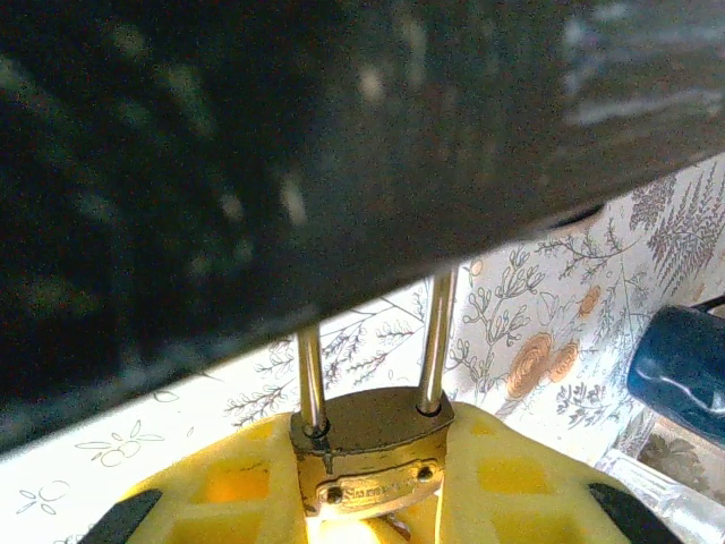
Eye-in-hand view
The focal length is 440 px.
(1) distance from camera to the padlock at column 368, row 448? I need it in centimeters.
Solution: ~8.0 cm.
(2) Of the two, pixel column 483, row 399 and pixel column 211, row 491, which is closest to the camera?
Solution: Pixel column 211, row 491.
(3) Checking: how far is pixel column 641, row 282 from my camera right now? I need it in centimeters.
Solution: ~29.4 cm.
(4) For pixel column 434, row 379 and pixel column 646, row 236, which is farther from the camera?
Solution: Pixel column 646, row 236.
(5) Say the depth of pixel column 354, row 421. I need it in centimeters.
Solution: ~8.6 cm.
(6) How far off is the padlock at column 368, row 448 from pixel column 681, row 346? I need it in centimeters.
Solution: ~32.4 cm.
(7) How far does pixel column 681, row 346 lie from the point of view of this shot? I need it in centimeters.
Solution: ~31.2 cm.
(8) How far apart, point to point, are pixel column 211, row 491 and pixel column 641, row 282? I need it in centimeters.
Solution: ~30.8 cm.
